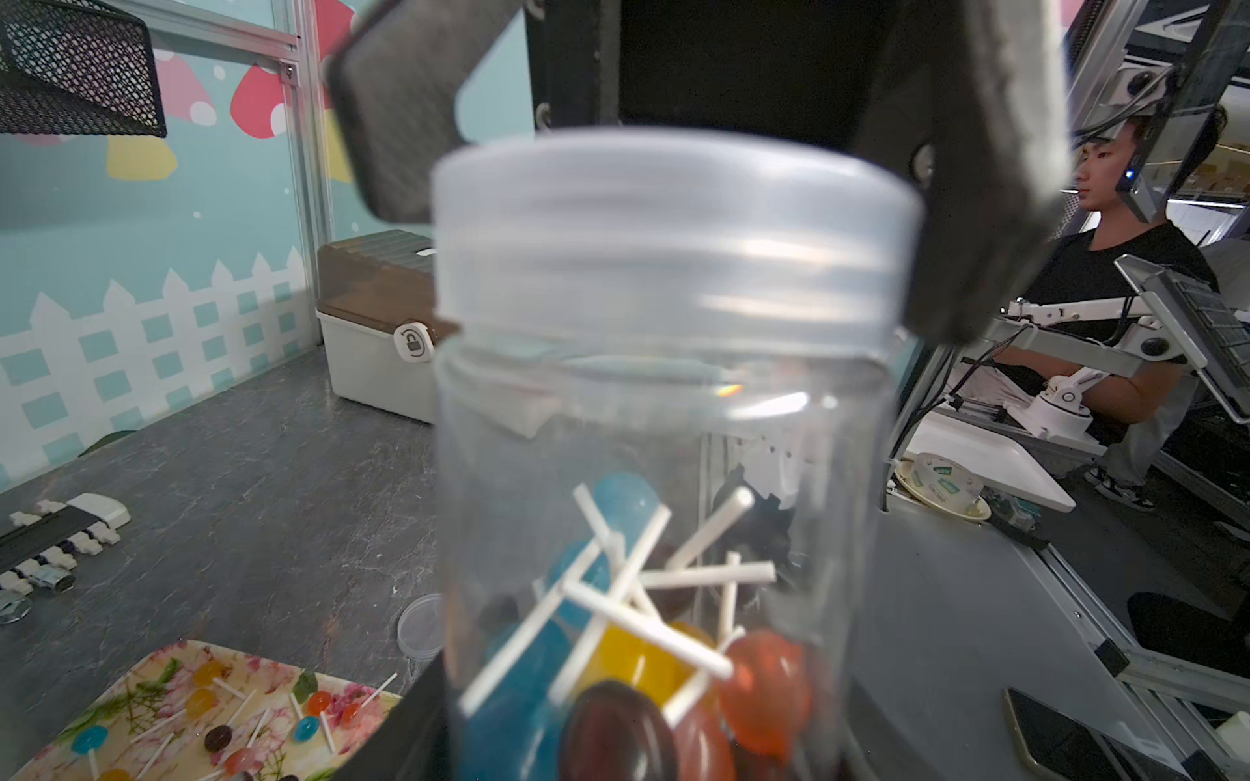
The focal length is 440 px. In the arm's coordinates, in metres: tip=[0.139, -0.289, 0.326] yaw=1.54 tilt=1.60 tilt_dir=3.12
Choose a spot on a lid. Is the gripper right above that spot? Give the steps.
Lid: at (418, 630)
Where the gripper would land: below the picture
Error right in the picture: about -0.138 m
Error up in the picture: about 0.205 m
Picture right, in the arm's axes = (cos(yaw), sin(yaw)) = (cos(1.54), sin(1.54)) = (0.031, 1.000)
Picture up, in the arm's axes = (-sin(yaw), cos(yaw)) = (-1.000, 0.031)
Move = error right * picture right + error up * picture up = -0.138 * (0.031, 1.000) + 0.205 * (-1.000, 0.031) = (-0.209, -0.132) m
Target = tip + move = (0.139, -0.289) + (-0.209, -0.132) = (-0.070, -0.421) m
Distance to move = sqrt((-0.209)^2 + (-0.132)^2) = 0.247 m
Lined up (within 0.02 m)? 0.247 >= 0.02, so no
